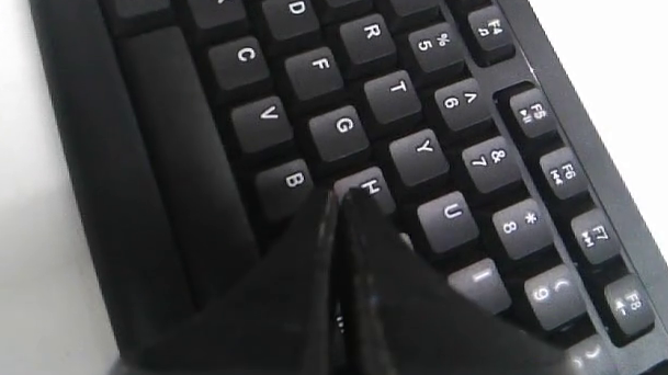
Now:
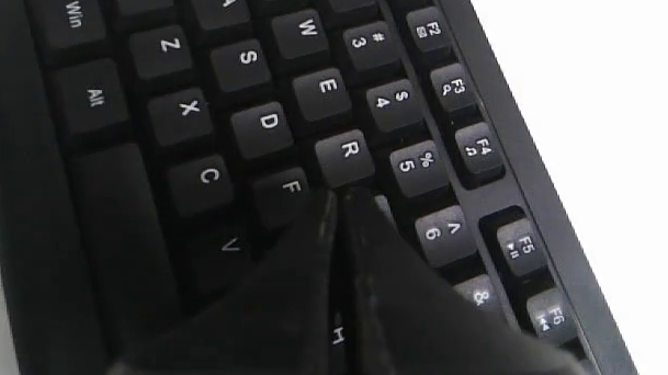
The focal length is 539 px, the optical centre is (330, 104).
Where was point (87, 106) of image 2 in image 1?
out of view
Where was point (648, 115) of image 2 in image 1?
[648, 13]
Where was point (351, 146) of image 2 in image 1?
[373, 27]
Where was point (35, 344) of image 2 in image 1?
[99, 200]
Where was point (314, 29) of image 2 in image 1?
out of view
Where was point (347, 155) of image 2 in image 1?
[369, 35]
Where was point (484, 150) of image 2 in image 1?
[495, 30]
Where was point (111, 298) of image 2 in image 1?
[165, 157]
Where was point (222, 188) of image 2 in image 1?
[258, 64]
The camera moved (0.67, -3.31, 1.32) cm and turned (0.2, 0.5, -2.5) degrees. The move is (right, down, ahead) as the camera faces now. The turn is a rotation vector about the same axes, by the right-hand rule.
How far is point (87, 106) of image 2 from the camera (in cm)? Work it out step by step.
In image 1: out of view, so can't triangulate
Depth ≈ 13.9 cm
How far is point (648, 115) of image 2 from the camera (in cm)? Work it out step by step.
In image 1: (648, 13)
Lens distortion: small
Corrected for the turn = (648, 13) rotated by (-0.2, -0.5, 2.5) degrees = (645, 29)
Shift in y = 29 − 115 = -86 px
Pixels from centre = 29 − 104 = -75 px
Depth = (focal length × move down − pixels from centre × move ahead) ÷ shift = (539 × (-3.31) − (-75) × 1.32) ÷ (-86) = (-1784.09 − (-99)) ÷ (-86) = -1685.09 ÷ (-86) = 19.6 cm
